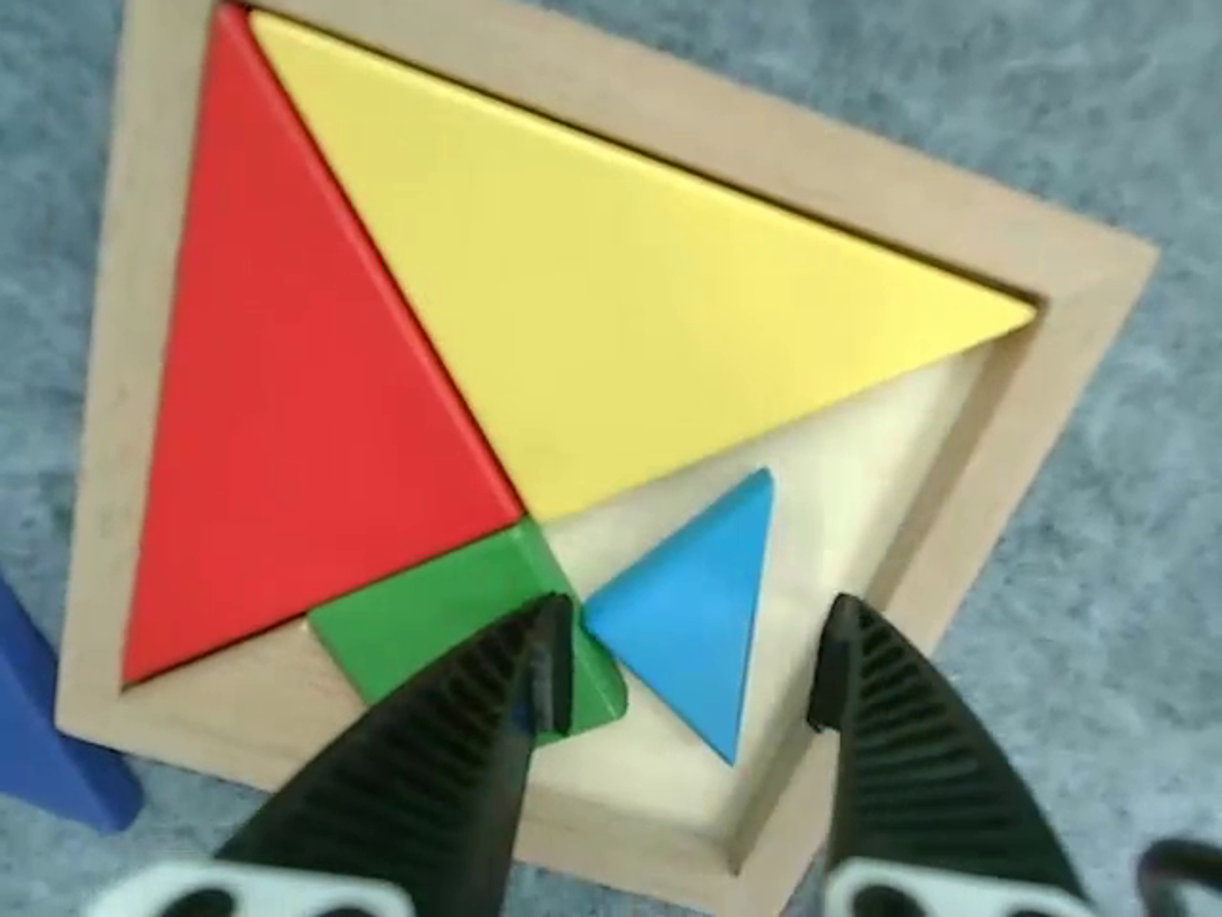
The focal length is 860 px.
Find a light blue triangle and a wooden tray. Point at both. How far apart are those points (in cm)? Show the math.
Light blue triangle: at (692, 574), depth ≈ 12.1 cm
Wooden tray: at (1070, 327), depth ≈ 10.8 cm
Gap across the image ≈ 5.6 cm
Depth gap = 12.1 − 10.8 = 1.3 cm
Distance = √(gap across the image² + depth gap²) = √(5.6² + 1.3²) = 5.7 cm
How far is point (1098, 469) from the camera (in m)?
0.123
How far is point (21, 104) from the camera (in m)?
0.109
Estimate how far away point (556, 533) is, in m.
0.128
